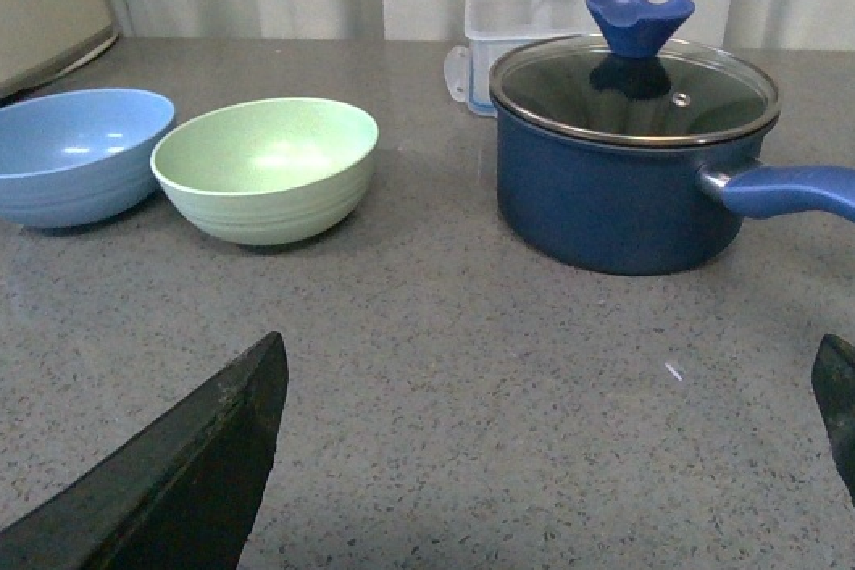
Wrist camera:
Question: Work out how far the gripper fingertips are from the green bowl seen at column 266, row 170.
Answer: 378 mm

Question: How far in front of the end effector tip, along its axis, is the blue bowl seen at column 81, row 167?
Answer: 250 mm

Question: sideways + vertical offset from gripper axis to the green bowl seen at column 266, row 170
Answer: 159 mm left, 129 mm down

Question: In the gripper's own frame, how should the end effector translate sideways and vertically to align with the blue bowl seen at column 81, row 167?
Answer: 239 mm left, 93 mm down

